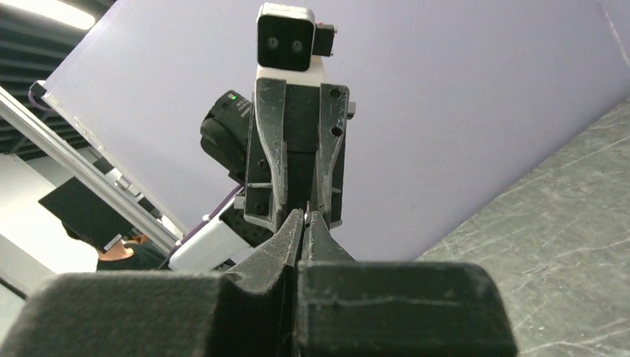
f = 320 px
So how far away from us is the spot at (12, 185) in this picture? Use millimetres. 2984 millimetres.
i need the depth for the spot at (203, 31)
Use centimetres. 70.0 centimetres.
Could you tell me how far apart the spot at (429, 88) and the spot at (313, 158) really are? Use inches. 21.6 inches.
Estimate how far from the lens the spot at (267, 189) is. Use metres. 0.223 metres.
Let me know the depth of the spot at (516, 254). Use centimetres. 58.2 centimetres.
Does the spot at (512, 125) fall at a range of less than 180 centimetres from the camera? Yes.
